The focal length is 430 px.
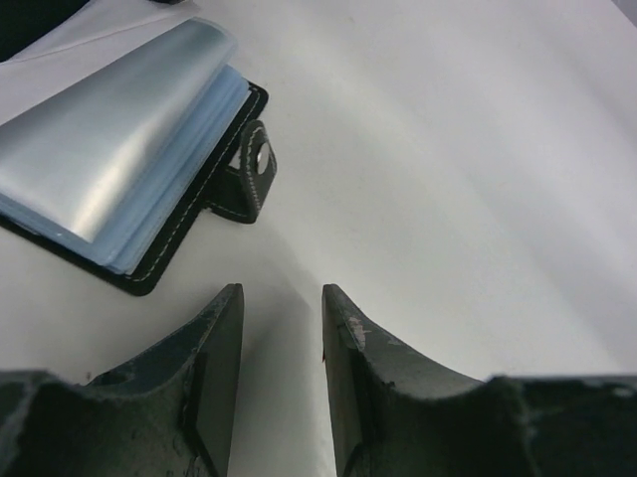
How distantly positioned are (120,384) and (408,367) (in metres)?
0.050

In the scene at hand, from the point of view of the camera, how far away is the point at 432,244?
0.642 feet

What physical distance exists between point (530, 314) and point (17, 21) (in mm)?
244

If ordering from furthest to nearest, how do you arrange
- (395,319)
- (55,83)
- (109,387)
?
(395,319) > (55,83) > (109,387)

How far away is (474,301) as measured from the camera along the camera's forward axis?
0.636 ft

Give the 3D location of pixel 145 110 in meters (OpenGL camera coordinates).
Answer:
(-0.057, 0.042, -0.139)

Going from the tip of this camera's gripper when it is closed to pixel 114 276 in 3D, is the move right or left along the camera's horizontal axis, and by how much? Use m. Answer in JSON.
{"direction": "left", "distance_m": 0.052}

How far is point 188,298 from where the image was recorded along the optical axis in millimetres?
142

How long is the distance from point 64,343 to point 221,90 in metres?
0.105

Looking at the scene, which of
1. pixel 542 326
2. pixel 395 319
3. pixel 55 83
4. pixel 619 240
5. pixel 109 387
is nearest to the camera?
pixel 109 387

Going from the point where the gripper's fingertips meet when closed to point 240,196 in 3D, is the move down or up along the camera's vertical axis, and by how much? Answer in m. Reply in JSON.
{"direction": "up", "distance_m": 0.035}

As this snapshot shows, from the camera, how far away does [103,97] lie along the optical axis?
0.439 ft

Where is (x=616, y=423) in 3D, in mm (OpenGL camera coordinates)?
(22, -14, -33)

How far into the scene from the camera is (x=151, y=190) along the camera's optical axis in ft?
0.457

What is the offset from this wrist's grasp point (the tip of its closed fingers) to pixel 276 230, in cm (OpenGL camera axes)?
(-0.4, 2.2, -1.7)

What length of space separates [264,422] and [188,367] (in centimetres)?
7.1

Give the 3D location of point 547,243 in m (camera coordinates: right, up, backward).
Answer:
(0.117, -0.003, -0.229)

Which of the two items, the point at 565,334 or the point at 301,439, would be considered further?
the point at 565,334

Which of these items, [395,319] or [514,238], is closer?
[395,319]

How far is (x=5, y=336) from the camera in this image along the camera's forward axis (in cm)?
11.6

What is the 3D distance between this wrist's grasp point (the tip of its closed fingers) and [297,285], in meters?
0.013

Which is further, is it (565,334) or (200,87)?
(565,334)

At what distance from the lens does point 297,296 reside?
0.523ft

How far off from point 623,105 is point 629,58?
64mm

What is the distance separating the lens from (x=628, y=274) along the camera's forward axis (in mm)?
248

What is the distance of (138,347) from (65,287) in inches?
1.15

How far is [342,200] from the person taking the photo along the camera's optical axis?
0.184m
